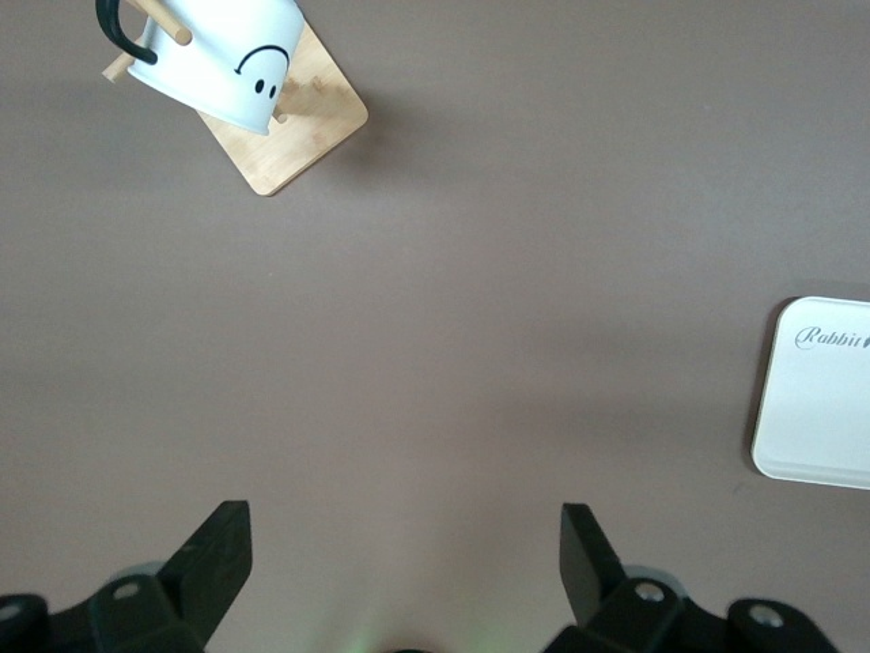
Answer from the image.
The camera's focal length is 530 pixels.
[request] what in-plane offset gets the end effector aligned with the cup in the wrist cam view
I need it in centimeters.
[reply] 11.6 cm left, 20.2 cm up.
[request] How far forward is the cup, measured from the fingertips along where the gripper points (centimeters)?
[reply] Roughly 16.6 cm.
